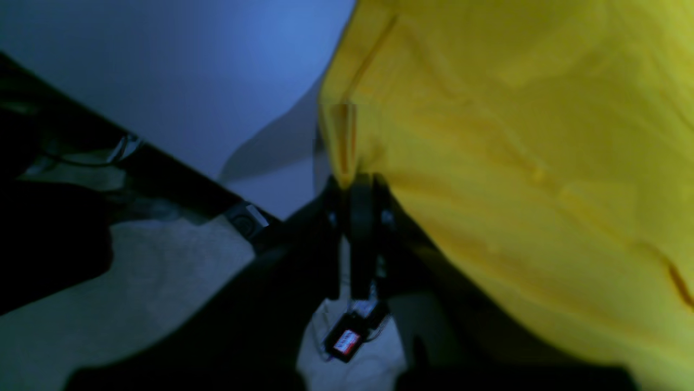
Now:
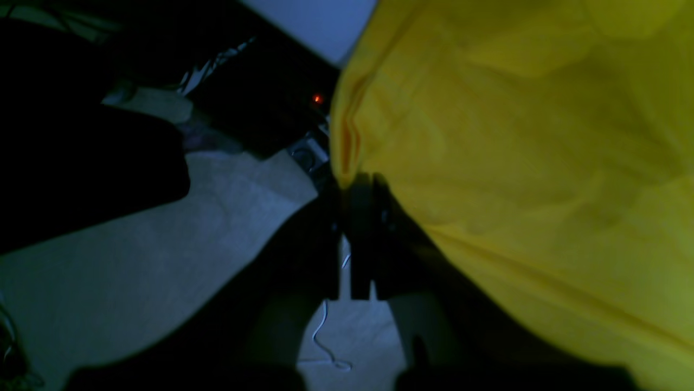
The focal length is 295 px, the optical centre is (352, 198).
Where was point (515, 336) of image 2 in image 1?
on the gripper
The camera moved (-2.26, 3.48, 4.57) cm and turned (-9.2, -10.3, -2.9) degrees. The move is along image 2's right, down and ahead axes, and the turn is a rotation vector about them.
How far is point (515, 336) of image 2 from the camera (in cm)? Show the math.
Same point in image 1: it moves with the camera, so can't triangulate
Depth ≈ 5.3 cm
